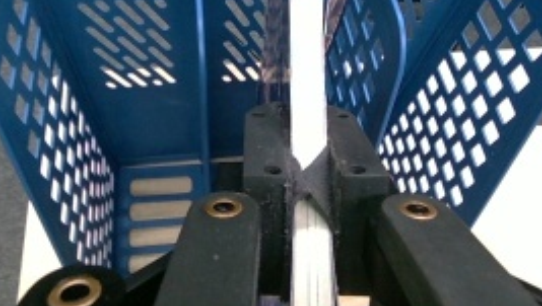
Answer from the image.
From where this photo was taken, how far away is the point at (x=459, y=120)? The point at (x=459, y=120) sits about 28.9cm away.
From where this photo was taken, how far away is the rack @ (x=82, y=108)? The rack @ (x=82, y=108) sits about 29.6cm away.
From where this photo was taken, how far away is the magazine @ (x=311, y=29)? The magazine @ (x=311, y=29) sits about 9.3cm away.
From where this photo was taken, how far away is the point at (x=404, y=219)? The point at (x=404, y=219) sits about 7.2cm away.
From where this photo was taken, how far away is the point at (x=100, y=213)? The point at (x=100, y=213) sits about 33.8cm away.
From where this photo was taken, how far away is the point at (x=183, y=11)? The point at (x=183, y=11) sits about 25.2cm away.
